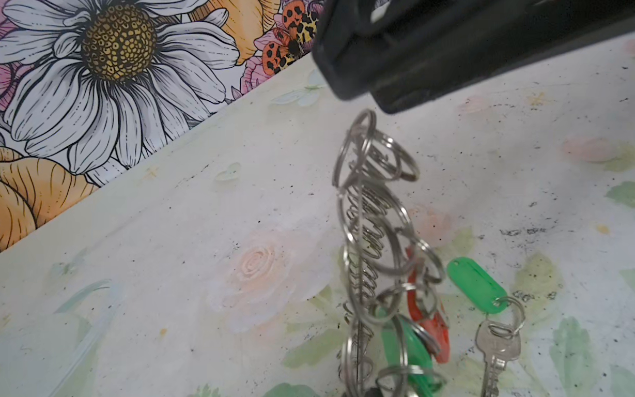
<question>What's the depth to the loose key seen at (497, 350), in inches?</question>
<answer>I'd say 7.7 in.</answer>
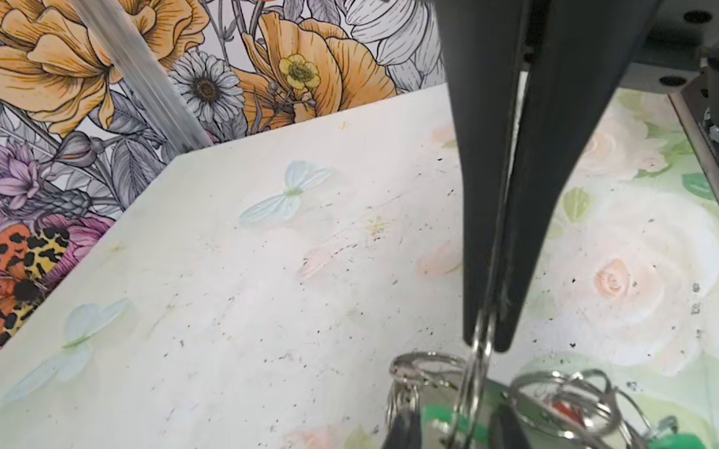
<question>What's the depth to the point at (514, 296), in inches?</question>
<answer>I'd say 3.8 in.</answer>
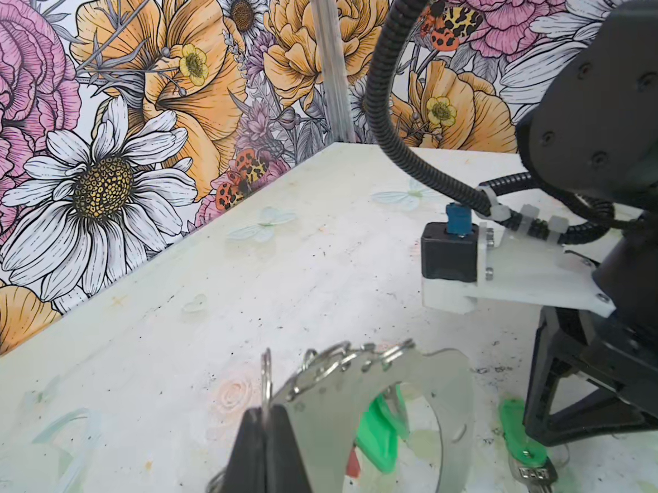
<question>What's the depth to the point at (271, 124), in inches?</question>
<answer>I'd say 30.8 in.</answer>
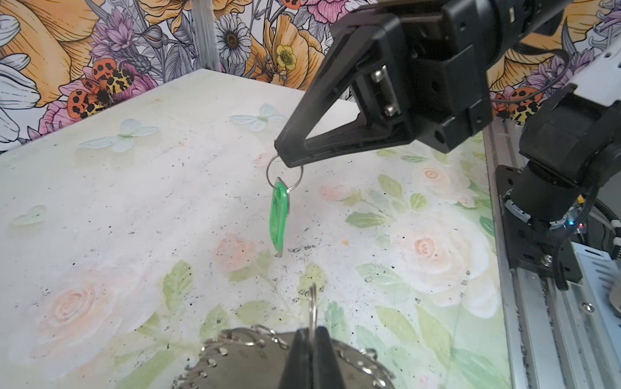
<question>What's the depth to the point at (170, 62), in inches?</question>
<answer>I'd say 28.9 in.</answer>
